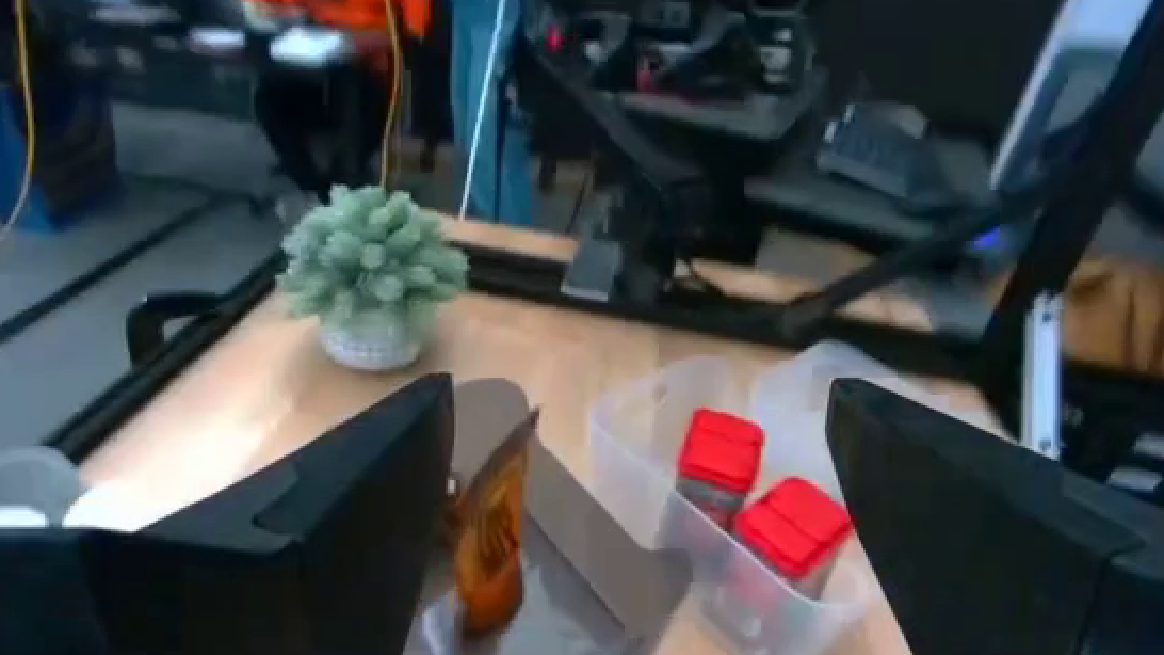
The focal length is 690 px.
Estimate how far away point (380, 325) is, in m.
0.544
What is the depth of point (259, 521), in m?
0.062
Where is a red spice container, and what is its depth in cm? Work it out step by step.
Position in the image: (723, 440)
Endpoints: (681, 456), (753, 480)
Size in the image = √((753 − 681)² + (480 − 456)²) = 76 px
Actual size ≈ 4.5 cm
Distance = focal length × actual size ÷ size in the image = 690 × 4.5 ÷ 76 = 40.9 cm
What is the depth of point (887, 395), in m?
0.096
